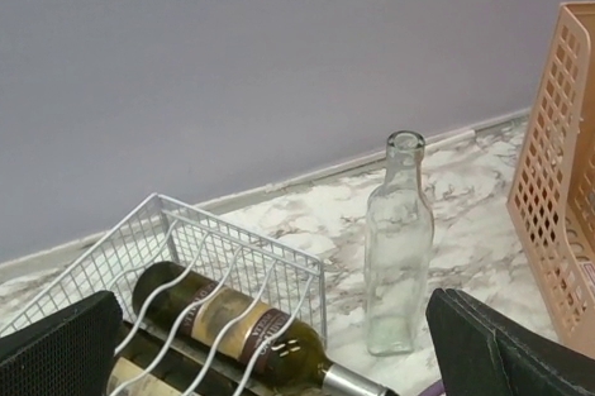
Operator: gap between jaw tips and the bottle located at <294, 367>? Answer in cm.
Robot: 38.1 cm.
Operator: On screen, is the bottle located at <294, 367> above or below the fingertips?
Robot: Below.
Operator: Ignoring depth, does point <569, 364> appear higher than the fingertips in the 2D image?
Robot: No.
